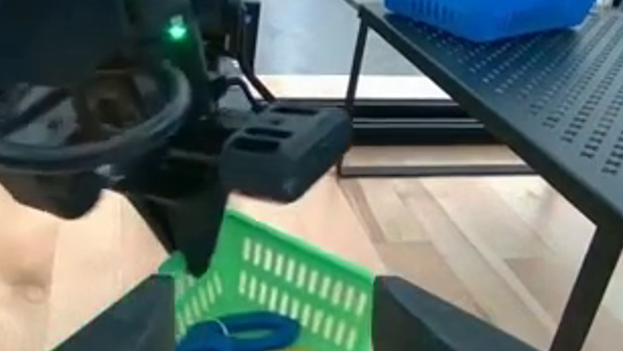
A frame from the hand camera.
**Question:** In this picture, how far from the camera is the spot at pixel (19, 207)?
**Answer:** 0.489 meters

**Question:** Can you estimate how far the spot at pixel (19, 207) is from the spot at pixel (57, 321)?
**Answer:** 0.139 meters

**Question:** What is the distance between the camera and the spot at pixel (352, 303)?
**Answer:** 0.368 meters

